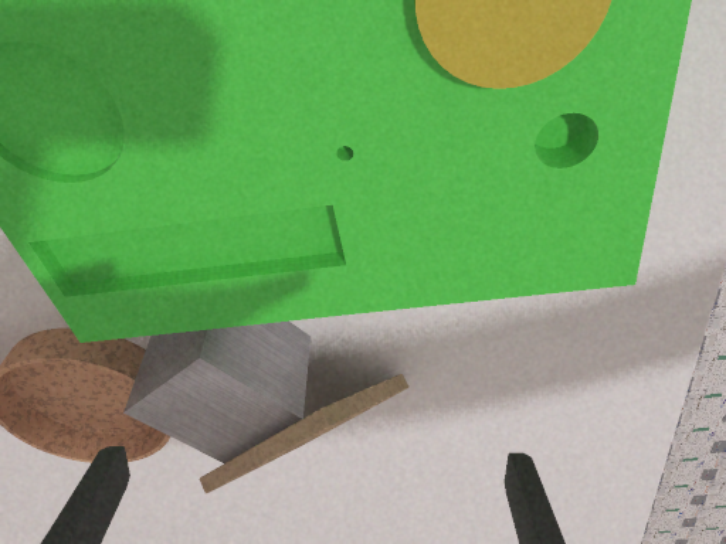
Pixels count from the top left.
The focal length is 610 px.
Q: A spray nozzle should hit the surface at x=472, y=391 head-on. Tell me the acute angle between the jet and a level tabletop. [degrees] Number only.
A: 90
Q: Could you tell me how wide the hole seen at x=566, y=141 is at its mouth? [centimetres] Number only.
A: 2
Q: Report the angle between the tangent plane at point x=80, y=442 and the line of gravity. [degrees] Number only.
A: 4
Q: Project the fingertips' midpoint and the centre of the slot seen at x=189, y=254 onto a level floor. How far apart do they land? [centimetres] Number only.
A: 7
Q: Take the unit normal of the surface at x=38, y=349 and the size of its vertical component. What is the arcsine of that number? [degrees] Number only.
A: 4
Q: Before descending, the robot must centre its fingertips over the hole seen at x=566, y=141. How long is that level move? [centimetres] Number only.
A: 7
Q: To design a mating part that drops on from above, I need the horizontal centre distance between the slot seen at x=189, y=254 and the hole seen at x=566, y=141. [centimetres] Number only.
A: 13
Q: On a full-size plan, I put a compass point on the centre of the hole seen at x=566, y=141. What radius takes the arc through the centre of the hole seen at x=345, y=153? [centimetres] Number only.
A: 7
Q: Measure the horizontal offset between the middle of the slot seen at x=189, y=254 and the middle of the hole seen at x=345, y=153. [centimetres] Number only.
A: 7
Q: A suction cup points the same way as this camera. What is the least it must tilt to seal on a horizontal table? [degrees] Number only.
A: 42
